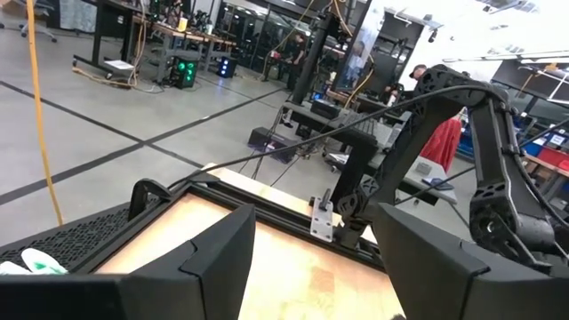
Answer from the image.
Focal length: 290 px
| far object point (282,60) vs point (240,268) | point (282,60) |
| viewer distance to point (400,291) (meters) | 0.09 |
| farther one between point (221,88) and point (132,116) | point (221,88) |
| distance from camera to point (506,36) (meters) | 4.21 |
| point (298,55) depth (from camera) (meters) | 5.04 |
